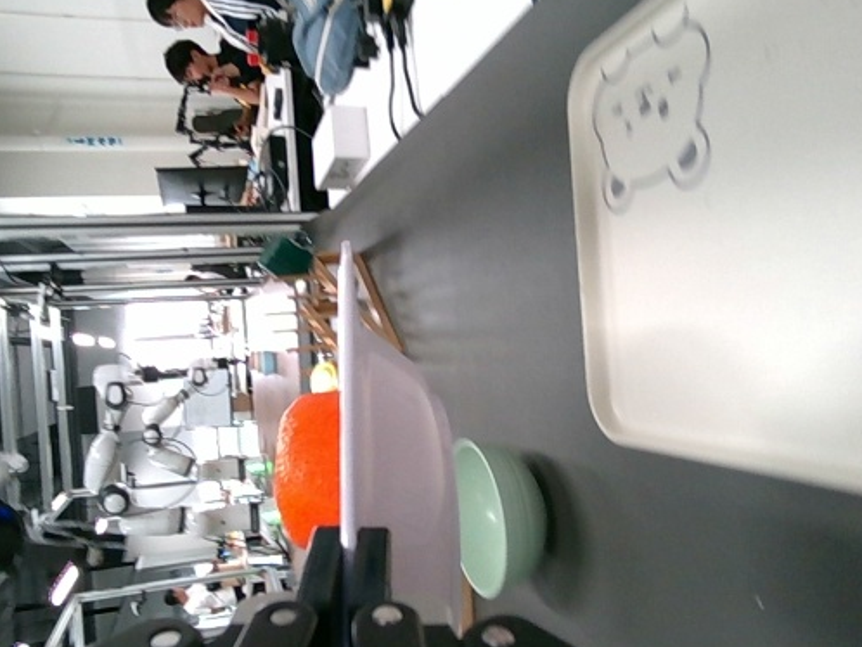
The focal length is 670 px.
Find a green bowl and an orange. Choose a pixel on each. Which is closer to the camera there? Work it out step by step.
Green bowl: pixel (518, 540), depth ≈ 53.2 cm
Orange: pixel (305, 467), depth ≈ 25.1 cm
Comparison: 25.1 < 53.2
Closer: orange
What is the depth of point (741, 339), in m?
0.351
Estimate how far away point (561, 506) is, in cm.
55.2
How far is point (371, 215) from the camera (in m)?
1.102
